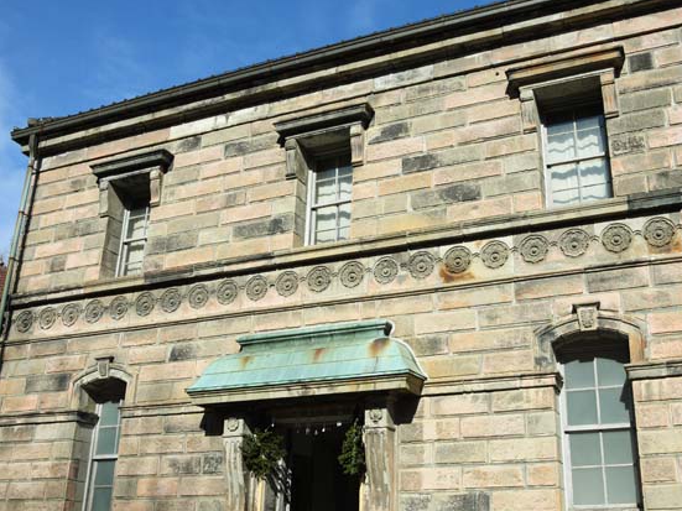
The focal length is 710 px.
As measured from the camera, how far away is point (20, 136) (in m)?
15.3

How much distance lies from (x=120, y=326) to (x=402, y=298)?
5135mm

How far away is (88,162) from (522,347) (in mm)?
9408

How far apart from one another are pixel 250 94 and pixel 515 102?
15.6 feet

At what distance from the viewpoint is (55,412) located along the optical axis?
12.5 m

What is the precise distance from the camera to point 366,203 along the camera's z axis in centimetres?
1111

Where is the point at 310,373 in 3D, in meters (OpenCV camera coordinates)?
(-0.41, 1.62, 9.83)

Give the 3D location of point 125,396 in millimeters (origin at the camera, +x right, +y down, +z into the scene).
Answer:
(-3438, 2289, 11793)

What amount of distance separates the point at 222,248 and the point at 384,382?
13.9 ft

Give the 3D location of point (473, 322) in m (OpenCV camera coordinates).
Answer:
(1.82, 0.91, 9.59)

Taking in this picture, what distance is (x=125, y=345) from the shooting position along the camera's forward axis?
12272 millimetres

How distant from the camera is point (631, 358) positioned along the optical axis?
27.9ft

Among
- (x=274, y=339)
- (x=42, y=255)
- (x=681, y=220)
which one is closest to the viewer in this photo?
(x=681, y=220)

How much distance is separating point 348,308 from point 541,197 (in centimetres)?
323

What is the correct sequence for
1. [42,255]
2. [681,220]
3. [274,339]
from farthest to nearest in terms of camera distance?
[42,255] → [274,339] → [681,220]

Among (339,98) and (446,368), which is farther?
(339,98)

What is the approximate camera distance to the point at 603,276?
9.03m

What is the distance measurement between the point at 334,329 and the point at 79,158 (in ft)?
23.4

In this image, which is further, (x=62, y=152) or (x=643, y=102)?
(x=62, y=152)

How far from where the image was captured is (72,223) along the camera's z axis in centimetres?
1405

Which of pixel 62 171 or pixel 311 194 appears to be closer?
pixel 311 194

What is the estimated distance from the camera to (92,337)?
12696 millimetres

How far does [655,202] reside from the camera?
29.4ft
